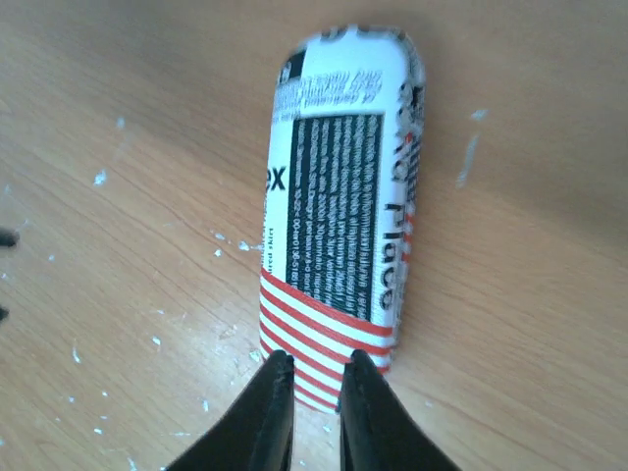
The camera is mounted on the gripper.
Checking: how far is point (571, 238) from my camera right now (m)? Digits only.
0.151
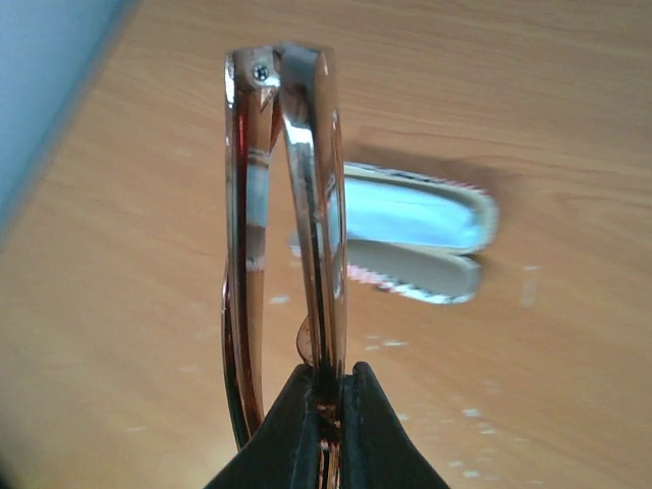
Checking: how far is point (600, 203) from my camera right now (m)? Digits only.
0.316
